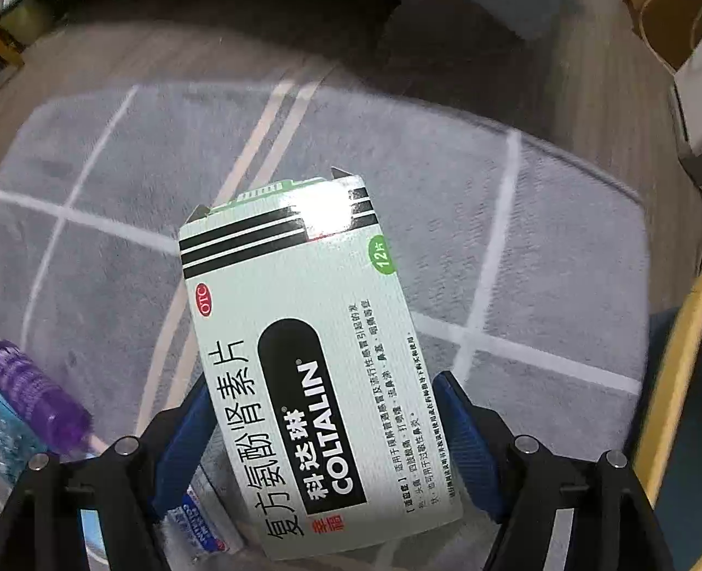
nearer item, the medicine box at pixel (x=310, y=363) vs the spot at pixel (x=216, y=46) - The medicine box at pixel (x=310, y=363).
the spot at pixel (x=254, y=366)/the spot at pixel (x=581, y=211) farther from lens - The spot at pixel (x=581, y=211).
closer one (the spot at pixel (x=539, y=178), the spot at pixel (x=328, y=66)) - The spot at pixel (x=539, y=178).
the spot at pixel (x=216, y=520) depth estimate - 11.2cm.
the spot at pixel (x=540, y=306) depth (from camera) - 12.9cm.
